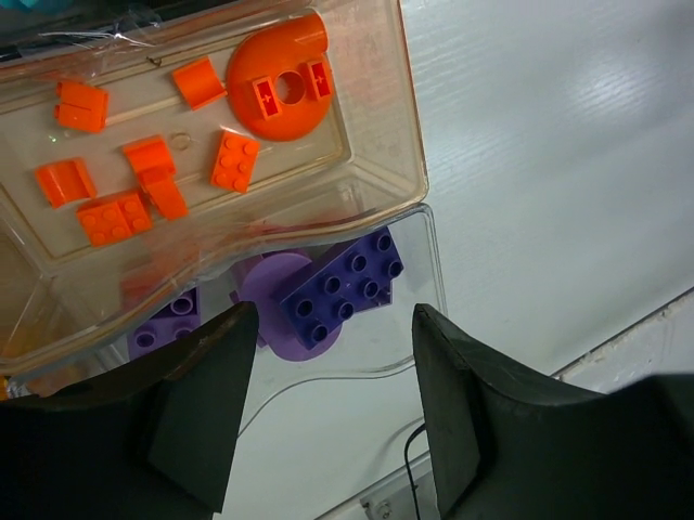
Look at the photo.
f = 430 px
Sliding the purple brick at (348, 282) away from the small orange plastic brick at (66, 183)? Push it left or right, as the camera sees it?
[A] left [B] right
B
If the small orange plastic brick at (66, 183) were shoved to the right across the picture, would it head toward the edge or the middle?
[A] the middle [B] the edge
A
